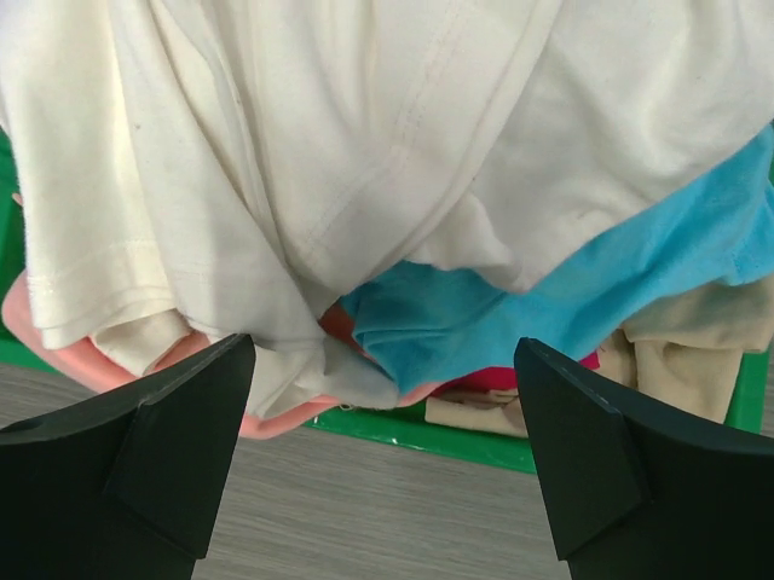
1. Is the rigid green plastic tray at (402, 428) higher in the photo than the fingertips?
no
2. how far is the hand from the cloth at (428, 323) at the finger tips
2.7 centimetres
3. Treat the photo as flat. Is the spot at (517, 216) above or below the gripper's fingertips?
above
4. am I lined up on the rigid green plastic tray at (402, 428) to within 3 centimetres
no
